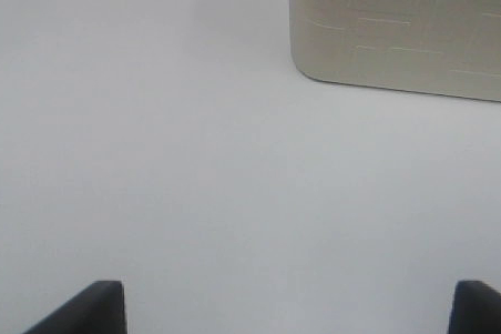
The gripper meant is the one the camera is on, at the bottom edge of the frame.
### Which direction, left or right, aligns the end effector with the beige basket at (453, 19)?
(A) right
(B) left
(A) right

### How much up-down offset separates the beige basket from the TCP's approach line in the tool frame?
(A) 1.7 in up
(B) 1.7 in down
(A) 1.7 in up

